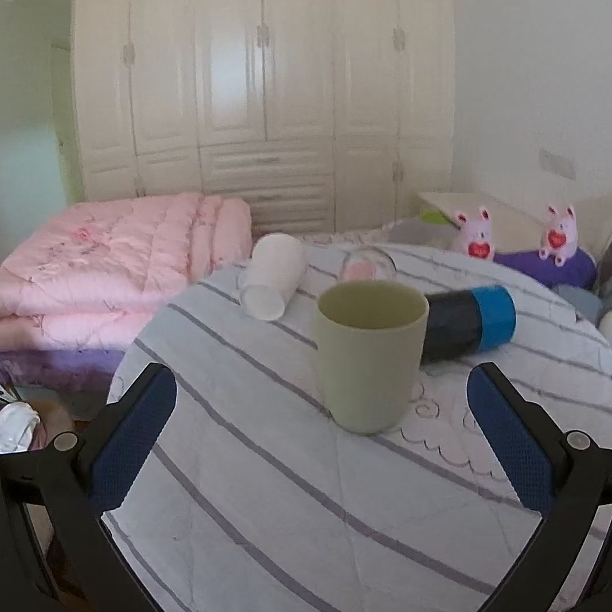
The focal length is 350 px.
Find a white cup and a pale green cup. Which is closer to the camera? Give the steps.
White cup: at (273, 277), depth ≈ 38.4 cm
Pale green cup: at (369, 355), depth ≈ 21.4 cm
Depths: 21.4 < 38.4
Closer to the camera: pale green cup
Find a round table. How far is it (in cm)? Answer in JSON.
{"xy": [327, 506], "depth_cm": 19.1}
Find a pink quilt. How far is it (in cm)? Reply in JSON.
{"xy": [109, 271], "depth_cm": 83.3}
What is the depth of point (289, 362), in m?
0.329
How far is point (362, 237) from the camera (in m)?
1.789
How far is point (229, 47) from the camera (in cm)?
167.9
